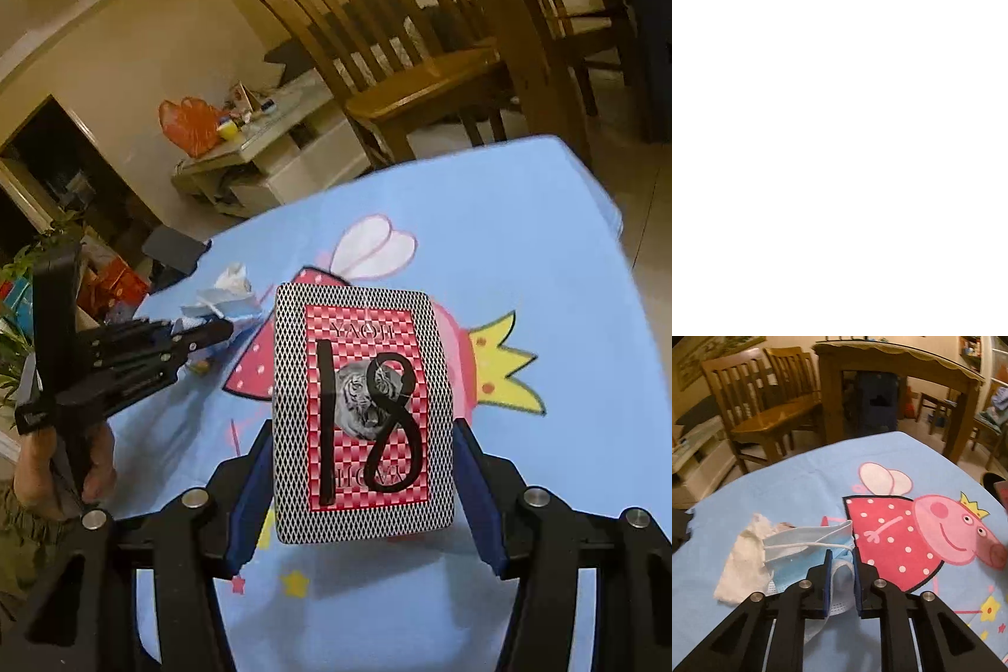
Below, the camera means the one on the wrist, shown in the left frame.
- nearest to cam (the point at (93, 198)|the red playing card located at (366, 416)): The red playing card located at (366, 416)
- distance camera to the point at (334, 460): 10.1cm
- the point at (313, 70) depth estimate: 233.5cm
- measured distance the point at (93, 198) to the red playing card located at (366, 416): 424.8cm
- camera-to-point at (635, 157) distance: 74.5cm
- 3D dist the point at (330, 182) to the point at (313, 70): 174.2cm
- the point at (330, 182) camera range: 142.1cm
